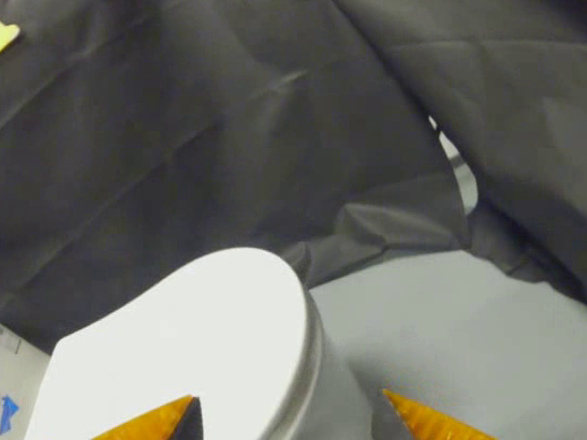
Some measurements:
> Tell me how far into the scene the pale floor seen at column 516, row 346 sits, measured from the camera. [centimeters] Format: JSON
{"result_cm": 58}
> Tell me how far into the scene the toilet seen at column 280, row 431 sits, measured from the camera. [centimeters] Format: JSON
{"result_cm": 21}
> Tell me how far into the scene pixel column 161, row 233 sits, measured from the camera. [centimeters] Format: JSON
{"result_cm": 98}
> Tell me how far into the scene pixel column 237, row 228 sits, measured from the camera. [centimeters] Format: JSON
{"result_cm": 105}
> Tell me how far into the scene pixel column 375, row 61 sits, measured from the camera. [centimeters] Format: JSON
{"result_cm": 75}
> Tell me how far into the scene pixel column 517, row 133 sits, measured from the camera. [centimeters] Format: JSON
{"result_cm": 50}
